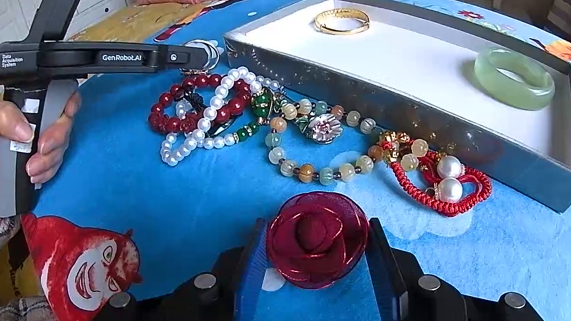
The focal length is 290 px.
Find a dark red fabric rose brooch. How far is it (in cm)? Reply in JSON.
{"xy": [316, 246], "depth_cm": 10.6}
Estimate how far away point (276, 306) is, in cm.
11.2
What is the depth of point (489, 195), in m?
0.133
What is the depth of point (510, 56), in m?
0.218
